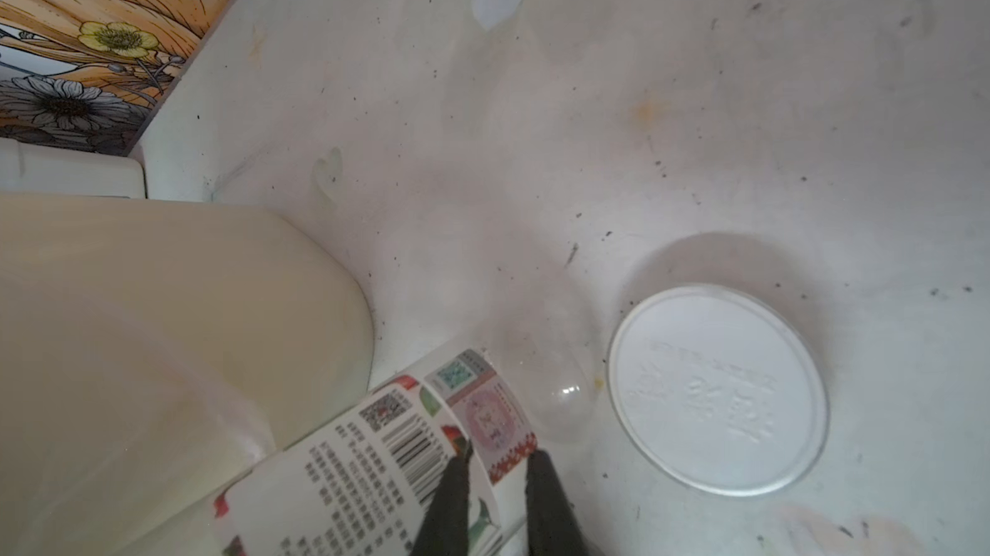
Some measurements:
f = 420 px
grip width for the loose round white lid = 6.9 cm
